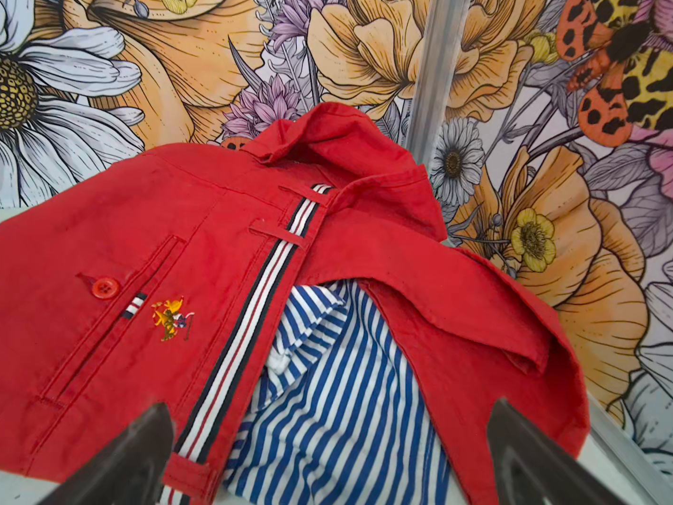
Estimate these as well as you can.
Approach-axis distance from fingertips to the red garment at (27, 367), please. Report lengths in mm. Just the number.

67

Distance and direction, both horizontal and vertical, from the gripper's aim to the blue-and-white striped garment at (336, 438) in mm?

6 right and 106 down

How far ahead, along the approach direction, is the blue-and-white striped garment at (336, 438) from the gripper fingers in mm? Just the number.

61

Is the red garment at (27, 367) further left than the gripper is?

yes

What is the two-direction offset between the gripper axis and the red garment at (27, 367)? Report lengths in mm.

167 left and 53 down

